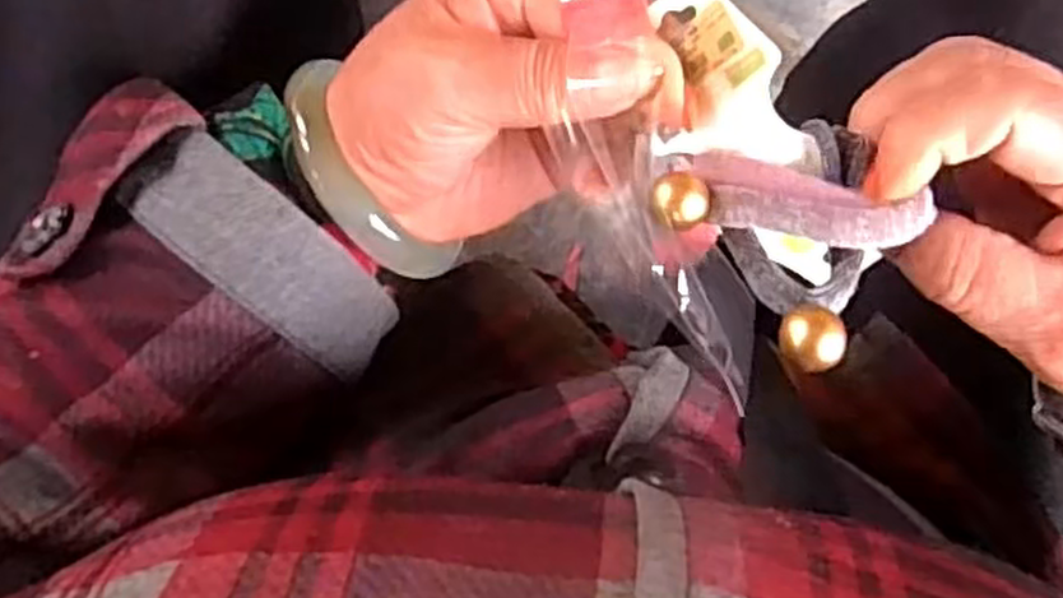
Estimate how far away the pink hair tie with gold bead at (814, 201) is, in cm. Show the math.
Edges: (663, 178), (927, 228)
Physical size ≈ 6.7 cm
Size in the image = √((927 - 663)² + (228 - 178)²) = 269 px
Focal length ≈ 1010 px
Depth = focal length · physical size / size in the image = 1010 · 6.7 / 269 = 25.2 cm
